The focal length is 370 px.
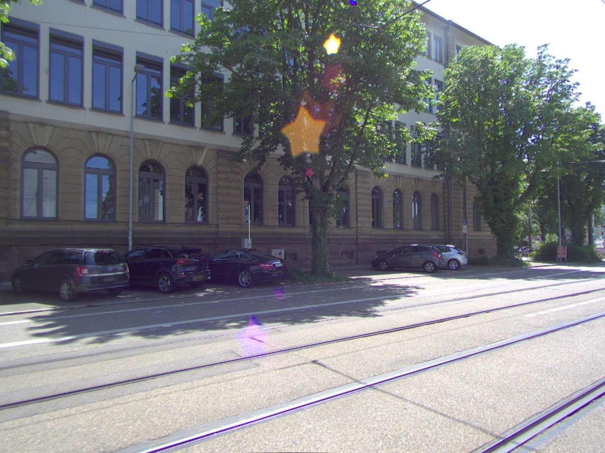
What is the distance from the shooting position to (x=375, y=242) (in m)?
26.3

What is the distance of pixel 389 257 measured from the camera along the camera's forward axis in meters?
21.0

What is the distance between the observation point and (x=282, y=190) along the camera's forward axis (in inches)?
884

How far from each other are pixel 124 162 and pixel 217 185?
4.58 metres

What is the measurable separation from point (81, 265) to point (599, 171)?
3760 centimetres

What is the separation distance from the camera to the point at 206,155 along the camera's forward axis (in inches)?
760

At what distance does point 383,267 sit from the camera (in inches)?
782

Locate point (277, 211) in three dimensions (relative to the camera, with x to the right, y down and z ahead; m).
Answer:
(-1.51, -0.88, 22.13)

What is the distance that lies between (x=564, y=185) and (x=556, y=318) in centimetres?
2969

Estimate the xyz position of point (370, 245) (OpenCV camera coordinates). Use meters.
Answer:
(4.68, 1.30, 25.82)

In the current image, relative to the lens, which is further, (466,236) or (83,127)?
(466,236)

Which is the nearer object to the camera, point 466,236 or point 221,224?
point 221,224

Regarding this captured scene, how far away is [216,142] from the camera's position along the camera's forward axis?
19.6 m

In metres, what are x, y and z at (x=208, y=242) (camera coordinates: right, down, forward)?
(-4.87, 0.80, 19.05)

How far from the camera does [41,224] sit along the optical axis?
49.1 ft

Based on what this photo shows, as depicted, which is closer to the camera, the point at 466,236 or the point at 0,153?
the point at 0,153

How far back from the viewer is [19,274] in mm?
11590

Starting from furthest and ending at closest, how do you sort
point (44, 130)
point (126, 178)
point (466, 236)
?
point (466, 236) > point (126, 178) > point (44, 130)

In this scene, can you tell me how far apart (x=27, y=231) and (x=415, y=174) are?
82.1 ft

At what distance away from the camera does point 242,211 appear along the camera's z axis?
709 inches

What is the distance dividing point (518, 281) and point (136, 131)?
56.0 ft

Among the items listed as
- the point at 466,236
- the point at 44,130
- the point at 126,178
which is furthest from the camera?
the point at 466,236

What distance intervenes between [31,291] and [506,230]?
86.5ft
